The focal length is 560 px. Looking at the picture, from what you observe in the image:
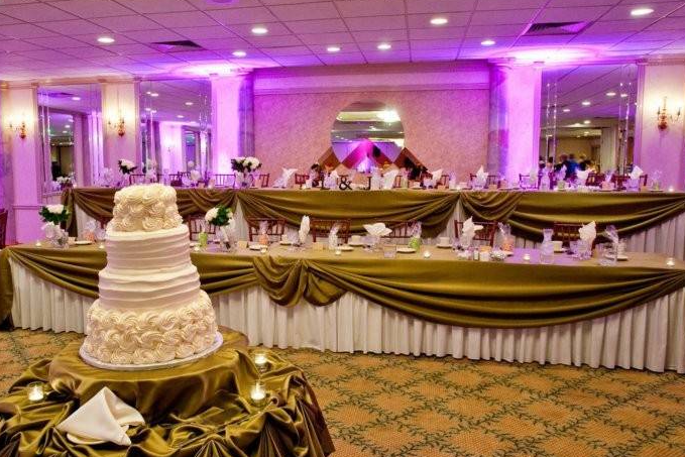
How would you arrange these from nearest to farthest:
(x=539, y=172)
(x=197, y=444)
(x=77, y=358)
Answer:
(x=197, y=444) → (x=77, y=358) → (x=539, y=172)

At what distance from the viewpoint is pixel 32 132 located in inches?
418

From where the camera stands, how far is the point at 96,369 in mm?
2048

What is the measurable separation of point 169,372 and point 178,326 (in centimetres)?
18

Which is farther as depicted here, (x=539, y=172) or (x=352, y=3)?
(x=539, y=172)

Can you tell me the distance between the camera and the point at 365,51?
8.53 m

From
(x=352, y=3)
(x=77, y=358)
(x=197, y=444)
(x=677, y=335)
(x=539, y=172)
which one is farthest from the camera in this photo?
(x=539, y=172)

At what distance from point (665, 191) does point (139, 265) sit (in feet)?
23.4

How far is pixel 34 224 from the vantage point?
10.8m

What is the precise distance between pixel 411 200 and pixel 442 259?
246 cm

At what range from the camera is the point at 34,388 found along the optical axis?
2.07 metres

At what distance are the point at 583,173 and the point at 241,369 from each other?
6.78m

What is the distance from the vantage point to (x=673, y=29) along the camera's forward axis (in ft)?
24.1

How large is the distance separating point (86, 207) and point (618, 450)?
7.15 meters

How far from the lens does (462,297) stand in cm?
462

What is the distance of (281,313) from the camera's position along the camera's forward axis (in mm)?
4940

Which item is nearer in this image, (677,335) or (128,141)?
(677,335)

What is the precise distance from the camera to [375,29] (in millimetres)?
6995

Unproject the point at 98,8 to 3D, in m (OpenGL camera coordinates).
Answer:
(-2.56, 2.31, -5.64)

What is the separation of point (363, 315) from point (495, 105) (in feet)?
19.3

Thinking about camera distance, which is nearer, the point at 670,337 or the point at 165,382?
the point at 165,382

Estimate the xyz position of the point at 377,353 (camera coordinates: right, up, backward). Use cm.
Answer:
(29, -108, -485)

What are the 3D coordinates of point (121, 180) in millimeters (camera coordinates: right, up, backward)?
(-3480, 761, -8500)
